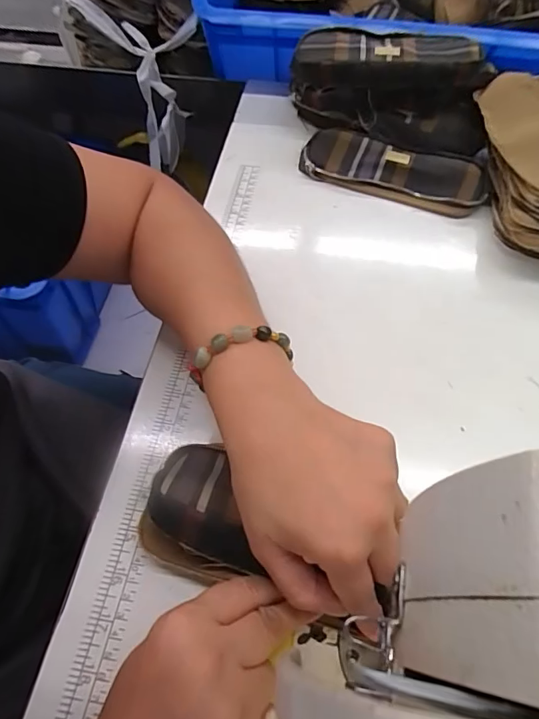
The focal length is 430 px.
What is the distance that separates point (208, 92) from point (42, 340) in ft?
1.401

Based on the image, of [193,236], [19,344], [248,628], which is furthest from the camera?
[19,344]

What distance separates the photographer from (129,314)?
2.630 ft

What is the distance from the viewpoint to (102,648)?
0.253 metres

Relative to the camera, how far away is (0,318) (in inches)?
24.56

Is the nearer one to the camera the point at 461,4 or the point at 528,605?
the point at 528,605

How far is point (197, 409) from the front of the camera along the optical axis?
1.085 feet

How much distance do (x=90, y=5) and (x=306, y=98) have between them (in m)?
0.302

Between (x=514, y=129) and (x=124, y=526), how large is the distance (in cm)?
49.5

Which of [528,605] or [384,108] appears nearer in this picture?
[528,605]

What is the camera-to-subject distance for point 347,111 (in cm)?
46.9

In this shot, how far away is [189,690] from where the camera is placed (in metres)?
0.182

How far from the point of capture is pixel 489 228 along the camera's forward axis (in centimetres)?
43.1

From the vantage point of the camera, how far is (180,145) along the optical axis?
0.623 meters

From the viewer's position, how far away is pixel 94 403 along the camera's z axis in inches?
16.82

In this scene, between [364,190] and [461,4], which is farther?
[461,4]

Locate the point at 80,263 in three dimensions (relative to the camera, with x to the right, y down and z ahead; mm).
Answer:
(-141, -72, 324)

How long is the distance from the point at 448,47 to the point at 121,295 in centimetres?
60.5

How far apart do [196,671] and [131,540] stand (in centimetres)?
11.4

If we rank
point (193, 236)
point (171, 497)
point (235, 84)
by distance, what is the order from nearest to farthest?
point (171, 497) < point (193, 236) < point (235, 84)

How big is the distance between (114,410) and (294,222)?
0.259 meters

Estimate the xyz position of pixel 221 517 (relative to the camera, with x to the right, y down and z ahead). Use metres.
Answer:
(-0.028, 0.093, 0.255)

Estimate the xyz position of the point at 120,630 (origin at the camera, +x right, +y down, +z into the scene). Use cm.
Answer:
(-8.8, 16.0, 25.8)
